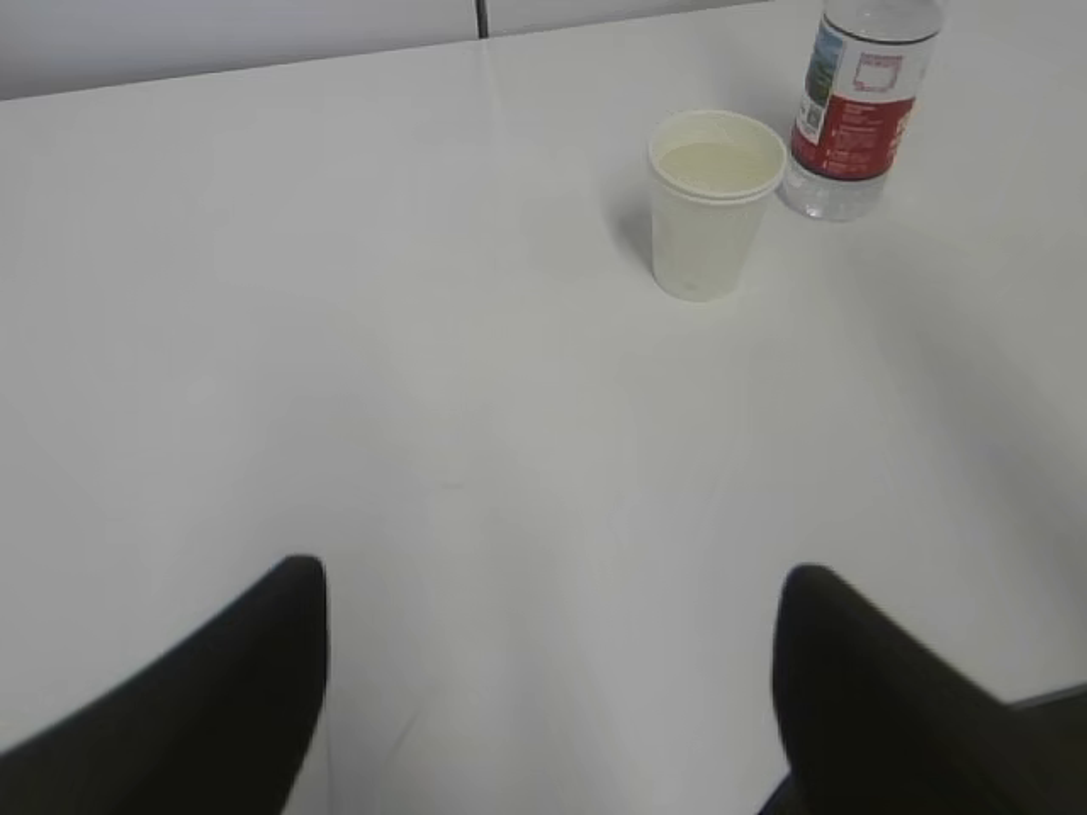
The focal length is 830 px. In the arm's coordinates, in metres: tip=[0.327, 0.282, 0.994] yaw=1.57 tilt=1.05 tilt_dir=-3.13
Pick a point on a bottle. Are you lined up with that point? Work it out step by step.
Bottle: pixel (858, 111)
Going straight down, the gripper lands: below the image
Error right in the image ≈ 0.170 m
Error up in the image ≈ 0.368 m
Image right, in the arm's axes = (cos(yaw), sin(yaw)) = (cos(1.57), sin(1.57)) = (0.001, 1.000)
Image up, in the arm's axes = (-sin(yaw), cos(yaw)) = (-1.000, 0.001)
Move = error right × image right + error up × image up = 0.170 × (0.001, 1.000) + 0.368 × (-1.000, 0.001) = (-0.368, 0.170) m
New position = tip + move = (0.327, 0.282) + (-0.368, 0.170) = (-0.041, 0.452) m
Length of the move = √((-0.368)² + 0.170²) = 0.405 m
Lined up (within 0.02 m)? 0.405 ≥ 0.02, so no
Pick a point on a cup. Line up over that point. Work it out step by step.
Cup: pixel (714, 202)
Going straight down, the gripper lands: below the image
Error right in the image ≈ 0.078 m
Error up in the image ≈ 0.281 m
Image right, in the arm's axes = (cos(yaw), sin(yaw)) = (cos(1.57), sin(1.57)) = (0.001, 1.000)
Image up, in the arm's axes = (-sin(yaw), cos(yaw)) = (-1.000, 0.001)
Move = error right × image right + error up × image up = 0.078 × (0.001, 1.000) + 0.281 × (-1.000, 0.001) = (-0.281, 0.078) m
New position = tip + move = (0.327, 0.282) + (-0.281, 0.078) = (0.046, 0.360) m
Length of the move = √((-0.281)² + 0.078²) = 0.292 m
Lined up before moving (within 0.02 m)? 0.292 ≥ 0.02, so no
